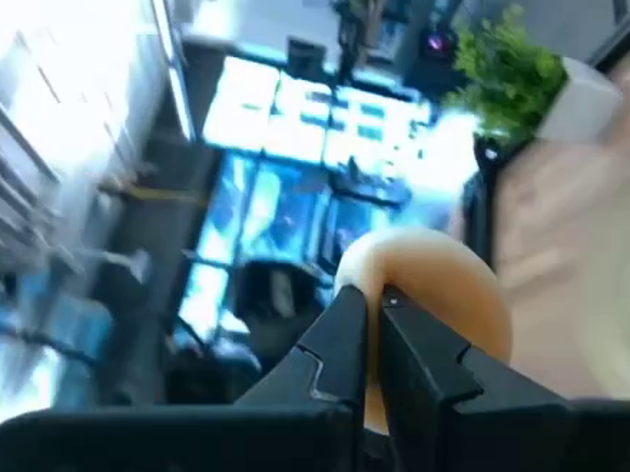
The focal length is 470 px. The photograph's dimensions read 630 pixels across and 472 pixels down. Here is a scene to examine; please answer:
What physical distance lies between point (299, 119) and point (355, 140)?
2.024ft

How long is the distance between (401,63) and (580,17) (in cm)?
153.4

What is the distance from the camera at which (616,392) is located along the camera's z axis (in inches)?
13.88

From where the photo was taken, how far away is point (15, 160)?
310.8 cm

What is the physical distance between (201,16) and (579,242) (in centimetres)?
498.7

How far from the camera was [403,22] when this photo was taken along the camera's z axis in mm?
3507

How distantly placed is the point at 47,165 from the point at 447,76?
2968 millimetres

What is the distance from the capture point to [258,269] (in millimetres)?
322

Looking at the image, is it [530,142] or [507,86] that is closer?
[507,86]

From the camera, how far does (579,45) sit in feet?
6.716

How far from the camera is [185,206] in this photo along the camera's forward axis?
459.4 centimetres

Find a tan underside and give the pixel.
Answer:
[430,299]

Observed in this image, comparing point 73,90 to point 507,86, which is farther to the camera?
point 73,90

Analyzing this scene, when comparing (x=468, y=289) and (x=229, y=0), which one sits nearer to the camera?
(x=468, y=289)

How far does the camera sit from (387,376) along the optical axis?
0.301ft

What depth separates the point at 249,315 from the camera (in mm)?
284

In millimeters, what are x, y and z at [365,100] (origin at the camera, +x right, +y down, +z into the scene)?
(519, -1377, 4705)

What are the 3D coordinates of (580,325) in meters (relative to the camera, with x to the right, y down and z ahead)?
(0.238, 0.080, 0.406)
